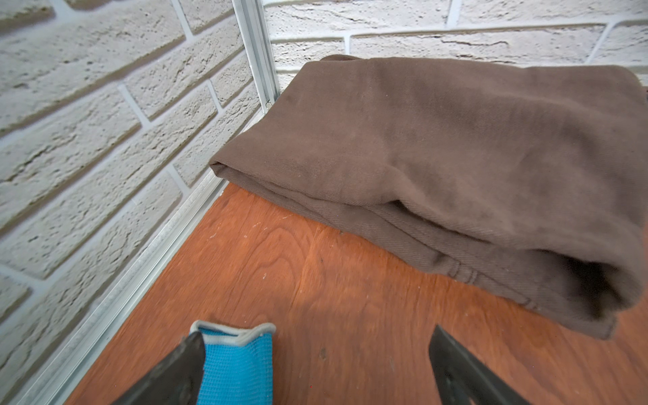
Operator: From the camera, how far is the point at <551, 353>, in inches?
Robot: 5.2 in
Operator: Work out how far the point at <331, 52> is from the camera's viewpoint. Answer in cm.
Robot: 37.9 cm
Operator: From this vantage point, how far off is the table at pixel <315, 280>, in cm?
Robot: 17.8 cm
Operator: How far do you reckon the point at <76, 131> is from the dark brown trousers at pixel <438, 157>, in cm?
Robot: 31.5 cm
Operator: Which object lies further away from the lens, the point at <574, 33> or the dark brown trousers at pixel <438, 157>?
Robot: the point at <574, 33>
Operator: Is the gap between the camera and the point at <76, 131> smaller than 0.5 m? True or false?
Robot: true
